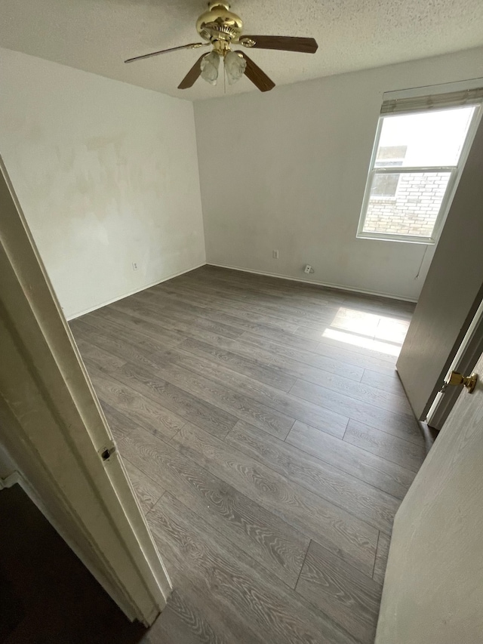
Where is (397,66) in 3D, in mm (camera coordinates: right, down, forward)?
(1478, -2427, 2420)

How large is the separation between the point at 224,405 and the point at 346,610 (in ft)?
3.58

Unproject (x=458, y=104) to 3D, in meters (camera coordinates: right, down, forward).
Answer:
(2.00, -2.00, 2.35)

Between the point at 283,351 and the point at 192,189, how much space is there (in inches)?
121

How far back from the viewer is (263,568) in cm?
103

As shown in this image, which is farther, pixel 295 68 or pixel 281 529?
pixel 295 68

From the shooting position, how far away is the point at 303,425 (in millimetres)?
1628

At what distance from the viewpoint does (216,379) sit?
2010 millimetres

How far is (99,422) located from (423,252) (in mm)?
3509

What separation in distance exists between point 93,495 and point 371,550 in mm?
1169

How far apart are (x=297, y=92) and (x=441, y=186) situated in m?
1.90

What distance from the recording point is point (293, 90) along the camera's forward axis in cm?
293

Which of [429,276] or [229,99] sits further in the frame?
[229,99]

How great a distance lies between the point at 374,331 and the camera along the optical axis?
2.60 metres

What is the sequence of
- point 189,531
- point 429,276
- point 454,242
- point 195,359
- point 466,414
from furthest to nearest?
1. point 195,359
2. point 429,276
3. point 454,242
4. point 189,531
5. point 466,414

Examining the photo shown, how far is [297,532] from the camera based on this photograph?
44.6 inches

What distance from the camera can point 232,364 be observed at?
7.14 feet

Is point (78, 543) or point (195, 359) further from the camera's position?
point (195, 359)

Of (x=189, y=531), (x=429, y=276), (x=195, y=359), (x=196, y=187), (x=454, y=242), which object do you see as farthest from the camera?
(x=196, y=187)

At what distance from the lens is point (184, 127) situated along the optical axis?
357 centimetres

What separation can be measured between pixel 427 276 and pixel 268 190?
99.9 inches

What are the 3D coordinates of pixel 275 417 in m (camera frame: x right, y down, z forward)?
(0.22, 0.63, 1.68)

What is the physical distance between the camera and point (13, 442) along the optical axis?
21.5 inches
